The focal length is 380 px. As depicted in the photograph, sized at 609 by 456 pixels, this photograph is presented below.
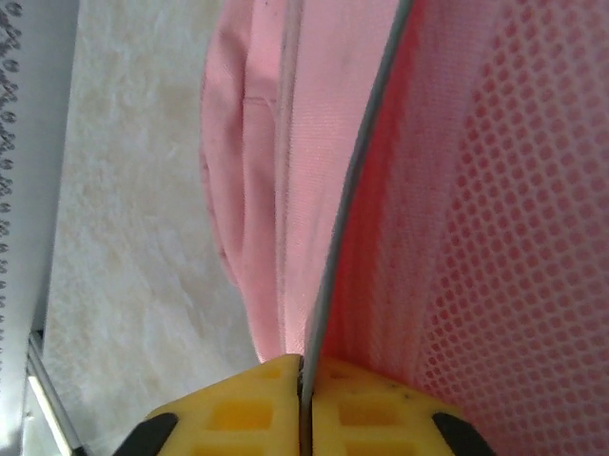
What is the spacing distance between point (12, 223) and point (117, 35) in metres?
0.32

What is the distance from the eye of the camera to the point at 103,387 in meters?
0.41

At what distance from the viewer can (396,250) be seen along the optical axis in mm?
82

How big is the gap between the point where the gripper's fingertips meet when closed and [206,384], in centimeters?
22.1

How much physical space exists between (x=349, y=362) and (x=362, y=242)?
0.03 meters

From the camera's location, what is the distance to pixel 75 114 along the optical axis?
16.43 inches

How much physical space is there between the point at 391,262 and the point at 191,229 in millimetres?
226

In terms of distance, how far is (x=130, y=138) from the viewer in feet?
1.11

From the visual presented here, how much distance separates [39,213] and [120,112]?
0.27m

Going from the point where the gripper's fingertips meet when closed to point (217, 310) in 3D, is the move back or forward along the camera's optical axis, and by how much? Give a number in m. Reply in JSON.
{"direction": "forward", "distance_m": 0.176}

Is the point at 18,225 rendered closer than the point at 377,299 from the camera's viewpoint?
No

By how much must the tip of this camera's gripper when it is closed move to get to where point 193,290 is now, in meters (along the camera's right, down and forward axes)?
(-0.086, 0.009, 0.194)

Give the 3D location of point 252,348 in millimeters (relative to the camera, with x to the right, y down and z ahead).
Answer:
(-34, 77, 247)

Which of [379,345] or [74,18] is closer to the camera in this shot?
[379,345]

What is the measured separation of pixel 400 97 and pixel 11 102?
534mm

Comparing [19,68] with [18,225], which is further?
[18,225]

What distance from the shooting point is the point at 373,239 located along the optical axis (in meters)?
0.08

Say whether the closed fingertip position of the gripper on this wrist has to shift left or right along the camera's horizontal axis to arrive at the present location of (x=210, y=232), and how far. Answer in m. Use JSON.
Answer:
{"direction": "left", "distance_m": 0.068}

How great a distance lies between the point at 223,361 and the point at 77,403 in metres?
0.33

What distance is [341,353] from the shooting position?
0.299 ft

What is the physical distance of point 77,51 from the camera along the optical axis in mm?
404

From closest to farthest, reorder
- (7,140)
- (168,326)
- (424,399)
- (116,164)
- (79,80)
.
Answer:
1. (424,399)
2. (168,326)
3. (116,164)
4. (79,80)
5. (7,140)

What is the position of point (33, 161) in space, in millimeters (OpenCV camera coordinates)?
(-352, -93, 481)

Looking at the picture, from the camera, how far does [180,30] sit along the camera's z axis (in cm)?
27.9

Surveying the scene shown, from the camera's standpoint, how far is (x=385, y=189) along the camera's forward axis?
0.266ft

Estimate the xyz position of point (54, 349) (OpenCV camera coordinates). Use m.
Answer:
(-0.347, 0.163, 0.514)

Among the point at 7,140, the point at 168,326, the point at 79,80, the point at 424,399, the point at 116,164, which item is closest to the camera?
the point at 424,399
